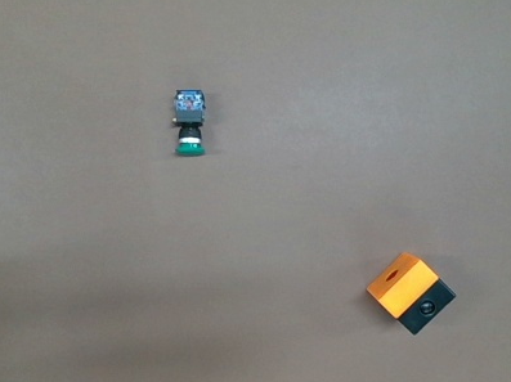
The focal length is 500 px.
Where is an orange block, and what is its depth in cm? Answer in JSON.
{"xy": [403, 282], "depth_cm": 60.1}
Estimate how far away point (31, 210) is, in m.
0.682
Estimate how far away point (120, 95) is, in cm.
65.3
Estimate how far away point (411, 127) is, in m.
0.646
